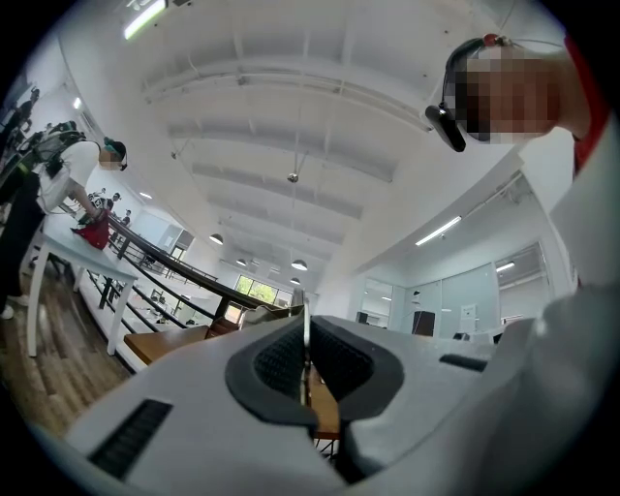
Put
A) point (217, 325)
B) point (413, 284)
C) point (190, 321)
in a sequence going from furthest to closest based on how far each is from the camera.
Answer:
point (190, 321)
point (413, 284)
point (217, 325)

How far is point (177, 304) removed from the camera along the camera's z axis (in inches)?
258.19

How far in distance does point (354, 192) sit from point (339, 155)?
1009 millimetres

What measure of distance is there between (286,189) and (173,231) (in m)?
5.98

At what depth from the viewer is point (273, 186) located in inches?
154.45

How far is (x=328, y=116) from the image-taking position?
1.93 metres

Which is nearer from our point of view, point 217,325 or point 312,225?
point 217,325

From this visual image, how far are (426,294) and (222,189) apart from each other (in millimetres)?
7089

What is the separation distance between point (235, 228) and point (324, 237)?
405.6cm

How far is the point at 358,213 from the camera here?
12.921 ft

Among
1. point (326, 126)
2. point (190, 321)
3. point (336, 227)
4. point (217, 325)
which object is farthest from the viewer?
point (190, 321)

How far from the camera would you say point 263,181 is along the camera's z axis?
3.82 meters

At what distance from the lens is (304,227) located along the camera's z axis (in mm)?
5329

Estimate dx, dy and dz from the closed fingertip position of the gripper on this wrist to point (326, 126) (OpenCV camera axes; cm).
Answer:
(29.3, -212.6, 198.8)

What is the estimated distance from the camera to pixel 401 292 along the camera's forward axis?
13.129 ft

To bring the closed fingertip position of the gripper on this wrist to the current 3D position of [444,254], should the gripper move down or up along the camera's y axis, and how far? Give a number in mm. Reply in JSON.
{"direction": "down", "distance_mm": 140}

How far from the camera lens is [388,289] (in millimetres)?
4245

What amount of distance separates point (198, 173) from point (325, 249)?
5.44 m

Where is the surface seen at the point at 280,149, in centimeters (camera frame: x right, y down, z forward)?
(-57.8, -192.5, 257.2)

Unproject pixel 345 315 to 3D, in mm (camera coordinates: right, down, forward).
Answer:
(948, 1835, 3590)

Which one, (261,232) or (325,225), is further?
(261,232)

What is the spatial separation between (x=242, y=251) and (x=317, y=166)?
6.60 metres

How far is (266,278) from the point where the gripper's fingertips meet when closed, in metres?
7.66

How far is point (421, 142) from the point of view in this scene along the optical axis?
1.74 m

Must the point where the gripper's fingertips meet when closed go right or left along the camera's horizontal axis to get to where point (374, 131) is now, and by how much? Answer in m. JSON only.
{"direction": "right", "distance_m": 1.072}

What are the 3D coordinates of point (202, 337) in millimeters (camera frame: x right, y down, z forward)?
(-550, 474, 582)

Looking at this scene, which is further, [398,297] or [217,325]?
[398,297]
